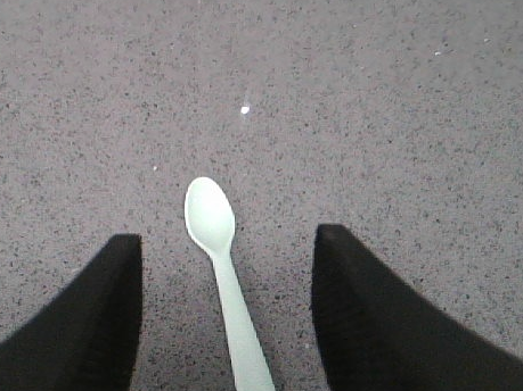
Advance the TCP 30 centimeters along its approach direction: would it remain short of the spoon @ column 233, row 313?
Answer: No.
